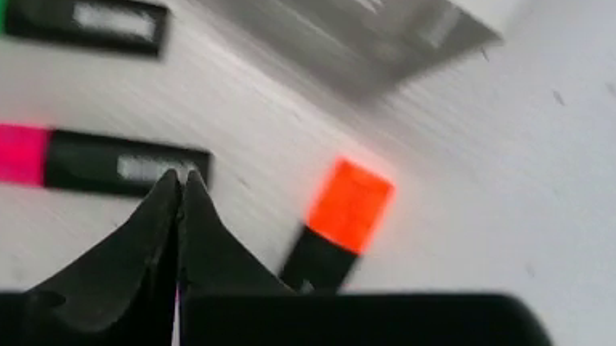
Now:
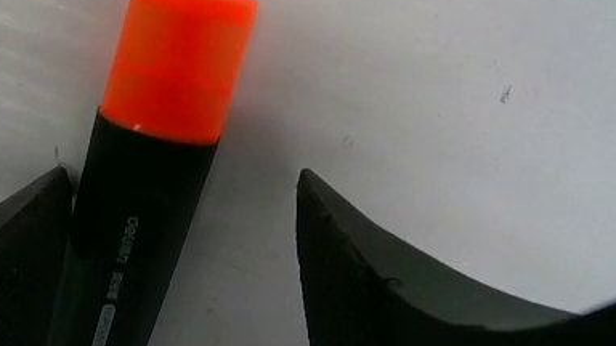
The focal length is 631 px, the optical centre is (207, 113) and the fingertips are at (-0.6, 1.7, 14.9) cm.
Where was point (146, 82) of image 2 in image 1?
[330, 212]
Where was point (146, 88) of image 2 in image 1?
[329, 215]
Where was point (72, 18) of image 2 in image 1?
[299, 177]
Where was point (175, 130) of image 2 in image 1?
[340, 240]
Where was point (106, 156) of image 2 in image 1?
[302, 245]
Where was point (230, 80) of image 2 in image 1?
[373, 221]
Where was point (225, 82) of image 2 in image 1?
[371, 221]
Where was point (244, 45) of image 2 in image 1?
[384, 206]
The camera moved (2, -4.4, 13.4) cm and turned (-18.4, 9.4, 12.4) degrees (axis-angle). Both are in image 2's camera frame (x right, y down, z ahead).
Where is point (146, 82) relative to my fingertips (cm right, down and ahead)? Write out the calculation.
Match in image 1: (330, 212)
Lens distortion: small
Without the rotation = (330, 212) rotated by (18.4, -9.4, -12.4) degrees = (221, -9)
Parallax in y = -9 - 82 = -91 px
Pixels from centre = -9 - 113 = -122 px
Depth = (focal length * move down - pixels from centre * move ahead) / parallax = (631 * (-4.4) - (-122) * 13.4) / (-91) = (-2776.4 - (-1634.8)) / (-91) = -1141.6 / (-91) = 12.5 cm
Right of the camera = (x - centre x) * depth / focal length = (146 - 207) * 12.5 / 631 = -1.2 cm
Down from the camera = (y - centre y) * depth / focal length = (82 - 113) * 12.5 / 631 = -0.6 cm
Offset = (right, down, depth) - fingertips = (-1.2, -0.6, 12.5) - (-0.6, 1.7, 14.9) = (-0.6, -2.3, -2.4) cm
Between the fingers? no
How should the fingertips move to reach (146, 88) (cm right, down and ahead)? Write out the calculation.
Match in image 1: (329, 215)
Lens distortion: small
Without the rotation = (329, 215) rotated by (18.4, -9.4, -12.4) degrees = (221, -5)
Parallax in y = -5 - 88 = -93 px
Pixels from centre = -5 - 113 = -118 px
Depth = (focal length * move down - pixels from centre * move ahead) / parallax = (631 * (-4.4) - (-118) * 13.4) / (-93) = (-2776.4 - (-1581.2)) / (-93) = -1195.2 / (-93) = 12.9 cm
Right of the camera = (x - centre x) * depth / focal length = (146 - 207) * 12.9 / 631 = -1.2 cm
Down from the camera = (y - centre y) * depth / focal length = (88 - 113) * 12.9 / 631 = -0.5 cm
Offset = (right, down, depth) - fingertips = (-1.2, -0.5, 12.9) - (-0.6, 1.7, 14.9) = (-0.6, -2.2, -2.0) cm
Between the fingers? no
